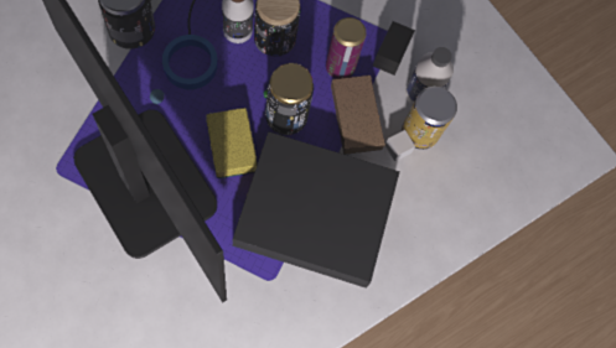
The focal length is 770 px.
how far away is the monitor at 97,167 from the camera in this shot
4.1 ft

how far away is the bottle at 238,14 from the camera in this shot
4.2 ft

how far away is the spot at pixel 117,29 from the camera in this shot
4.2 ft

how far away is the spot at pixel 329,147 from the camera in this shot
4.3 ft

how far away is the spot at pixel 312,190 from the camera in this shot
4.1 ft

